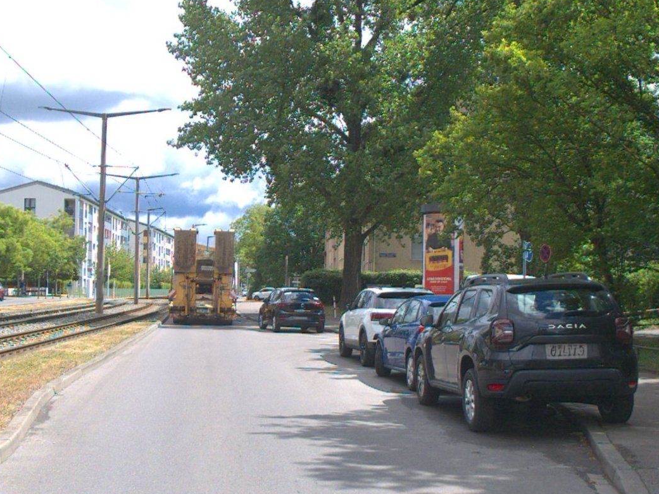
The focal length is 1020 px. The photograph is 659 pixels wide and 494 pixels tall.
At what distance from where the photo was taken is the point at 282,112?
4425 centimetres

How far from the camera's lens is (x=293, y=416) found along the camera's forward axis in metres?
12.5

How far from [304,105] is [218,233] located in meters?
8.40

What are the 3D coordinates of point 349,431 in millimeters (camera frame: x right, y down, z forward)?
(224, 1939, 11281)

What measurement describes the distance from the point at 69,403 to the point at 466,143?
1376 centimetres

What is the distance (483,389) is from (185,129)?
34.0 metres

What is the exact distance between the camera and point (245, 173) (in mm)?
44290

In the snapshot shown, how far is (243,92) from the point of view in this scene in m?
43.0

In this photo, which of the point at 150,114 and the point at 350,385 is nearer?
the point at 350,385

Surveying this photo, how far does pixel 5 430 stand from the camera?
10.0 metres

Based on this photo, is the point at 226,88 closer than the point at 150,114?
Yes

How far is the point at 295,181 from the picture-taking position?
44342 millimetres

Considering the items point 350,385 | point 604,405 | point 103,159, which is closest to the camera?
point 604,405

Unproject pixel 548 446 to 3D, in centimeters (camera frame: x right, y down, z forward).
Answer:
(220, 192, 1049)

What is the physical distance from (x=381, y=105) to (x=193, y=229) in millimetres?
9220

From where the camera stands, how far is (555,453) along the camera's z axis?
10.0 metres

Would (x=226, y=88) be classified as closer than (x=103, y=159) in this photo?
Yes

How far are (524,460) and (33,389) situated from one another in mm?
7379

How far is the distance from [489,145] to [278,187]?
20064mm

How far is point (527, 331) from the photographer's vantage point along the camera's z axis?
11136 mm

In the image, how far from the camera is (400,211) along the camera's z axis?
1779 inches

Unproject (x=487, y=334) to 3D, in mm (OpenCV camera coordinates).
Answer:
(1739, 929, 11456)

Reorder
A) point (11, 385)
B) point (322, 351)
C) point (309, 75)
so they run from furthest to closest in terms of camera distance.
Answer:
point (309, 75) → point (322, 351) → point (11, 385)
